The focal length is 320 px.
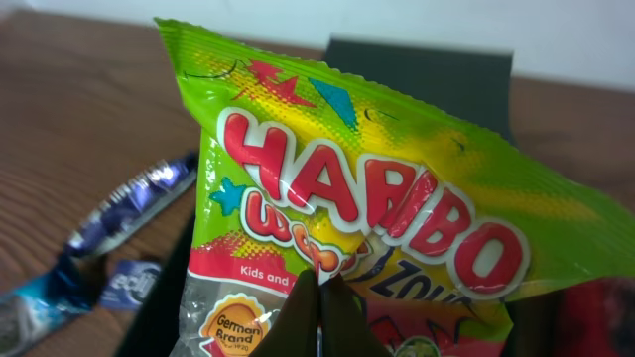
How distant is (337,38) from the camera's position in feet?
1.283

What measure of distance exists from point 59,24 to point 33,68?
11.1cm

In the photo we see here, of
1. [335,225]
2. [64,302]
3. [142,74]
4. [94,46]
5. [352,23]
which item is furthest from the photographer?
[94,46]

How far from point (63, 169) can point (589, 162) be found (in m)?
0.524

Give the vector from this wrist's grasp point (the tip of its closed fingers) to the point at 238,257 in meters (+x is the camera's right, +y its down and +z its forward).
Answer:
(-0.023, -0.010, 0.003)

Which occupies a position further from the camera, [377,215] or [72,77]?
[72,77]

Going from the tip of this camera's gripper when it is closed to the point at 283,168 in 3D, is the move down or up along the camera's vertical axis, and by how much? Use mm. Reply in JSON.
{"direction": "up", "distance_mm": 37}

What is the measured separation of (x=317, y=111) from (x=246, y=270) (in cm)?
5.2

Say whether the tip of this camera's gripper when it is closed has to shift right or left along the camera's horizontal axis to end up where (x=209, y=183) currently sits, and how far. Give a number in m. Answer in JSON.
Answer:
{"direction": "left", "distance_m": 0.032}

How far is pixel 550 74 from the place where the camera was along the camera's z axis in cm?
32.4

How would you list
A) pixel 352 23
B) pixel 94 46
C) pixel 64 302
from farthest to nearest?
pixel 94 46 > pixel 352 23 > pixel 64 302

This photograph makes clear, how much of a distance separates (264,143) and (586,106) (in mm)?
332

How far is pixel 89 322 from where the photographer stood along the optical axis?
270mm

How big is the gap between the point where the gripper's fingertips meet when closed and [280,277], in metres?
0.011

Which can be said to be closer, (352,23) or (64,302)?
(64,302)

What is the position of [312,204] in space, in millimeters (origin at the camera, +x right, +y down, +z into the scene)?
(-1, 7, 85)

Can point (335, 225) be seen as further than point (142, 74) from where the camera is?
No

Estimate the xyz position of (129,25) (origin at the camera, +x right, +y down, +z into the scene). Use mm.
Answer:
(-288, -236, 496)

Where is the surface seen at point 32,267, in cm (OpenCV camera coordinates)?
(-27.2, 8.7, 30.7)

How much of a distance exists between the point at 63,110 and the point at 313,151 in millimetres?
471

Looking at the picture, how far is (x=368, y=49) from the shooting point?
0.374 metres

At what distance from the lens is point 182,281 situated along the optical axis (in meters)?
0.209

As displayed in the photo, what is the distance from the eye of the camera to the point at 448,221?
87 millimetres

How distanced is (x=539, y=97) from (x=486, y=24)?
0.087 meters

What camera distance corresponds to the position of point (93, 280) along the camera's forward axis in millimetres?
287

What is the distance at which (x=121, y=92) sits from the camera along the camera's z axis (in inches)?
16.30

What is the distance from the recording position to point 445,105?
0.313 meters
